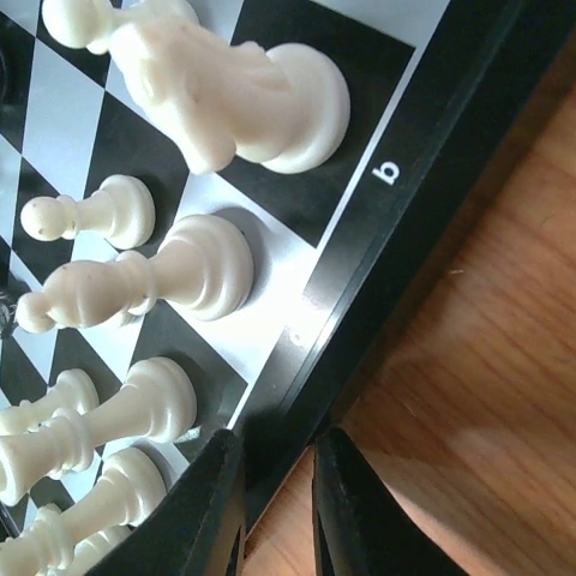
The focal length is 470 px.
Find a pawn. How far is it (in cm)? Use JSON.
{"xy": [120, 213], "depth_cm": 9.9}
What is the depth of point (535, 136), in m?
0.068
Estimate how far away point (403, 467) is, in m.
0.093
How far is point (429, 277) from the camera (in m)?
0.078
